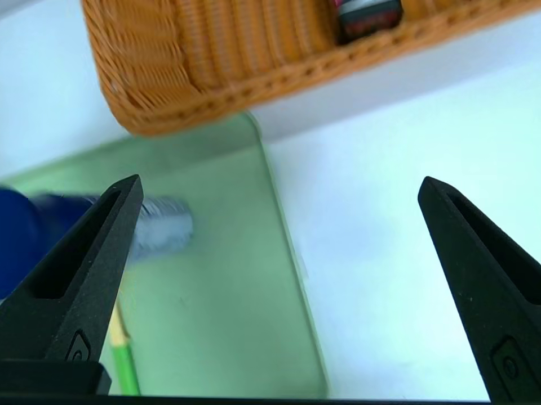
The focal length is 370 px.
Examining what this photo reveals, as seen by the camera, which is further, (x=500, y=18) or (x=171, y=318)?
(x=171, y=318)

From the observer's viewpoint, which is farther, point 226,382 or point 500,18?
point 226,382

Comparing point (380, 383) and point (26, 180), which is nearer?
point (380, 383)

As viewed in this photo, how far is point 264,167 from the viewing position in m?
0.308

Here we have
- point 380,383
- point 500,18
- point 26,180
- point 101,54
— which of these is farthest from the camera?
point 26,180

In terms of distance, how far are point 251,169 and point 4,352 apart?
25.5 cm

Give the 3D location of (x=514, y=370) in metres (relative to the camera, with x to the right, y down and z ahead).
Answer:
(0.052, 0.036, 0.081)

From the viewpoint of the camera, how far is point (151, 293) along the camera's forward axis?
31.8 centimetres

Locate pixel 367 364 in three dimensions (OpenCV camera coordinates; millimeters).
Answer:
(75, 127, 288)

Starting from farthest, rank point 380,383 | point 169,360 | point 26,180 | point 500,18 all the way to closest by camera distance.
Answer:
point 26,180 > point 169,360 > point 380,383 > point 500,18

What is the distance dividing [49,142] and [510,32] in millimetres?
408

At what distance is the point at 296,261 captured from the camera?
302 millimetres

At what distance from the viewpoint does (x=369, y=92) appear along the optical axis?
304mm

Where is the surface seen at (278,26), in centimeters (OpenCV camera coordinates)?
(0.6, -14.2, 29.6)

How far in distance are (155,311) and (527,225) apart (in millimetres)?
303

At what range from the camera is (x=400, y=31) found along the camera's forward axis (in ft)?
0.678

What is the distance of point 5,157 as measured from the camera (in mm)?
350

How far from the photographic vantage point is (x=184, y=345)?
31.0 cm

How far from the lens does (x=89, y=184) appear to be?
333 millimetres

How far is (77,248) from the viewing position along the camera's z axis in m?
0.092

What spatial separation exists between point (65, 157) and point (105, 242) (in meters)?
0.293

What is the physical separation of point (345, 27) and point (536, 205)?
0.622ft

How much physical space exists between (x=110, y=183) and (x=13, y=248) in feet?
0.631
